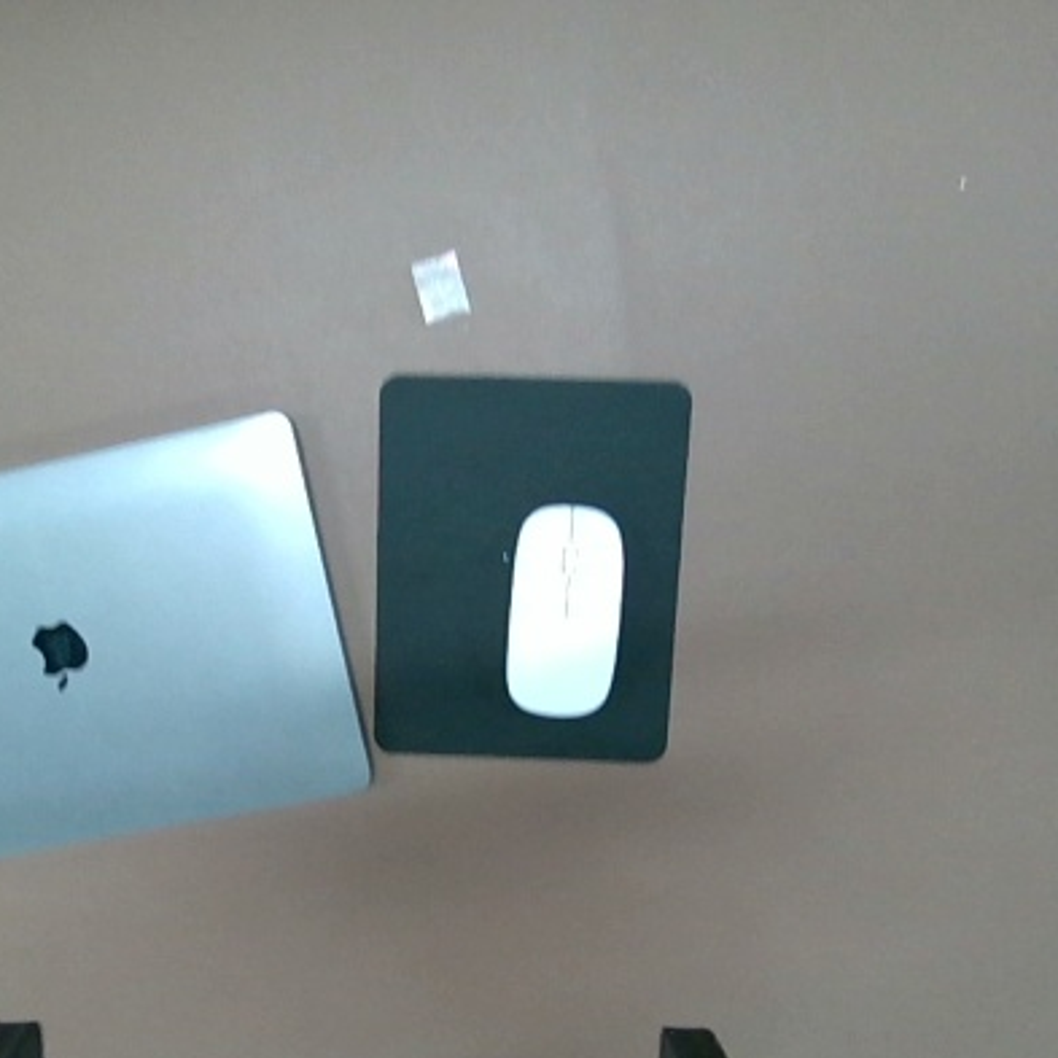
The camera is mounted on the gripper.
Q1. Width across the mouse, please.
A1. 5.9 cm.

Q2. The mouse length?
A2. 11.7 cm.

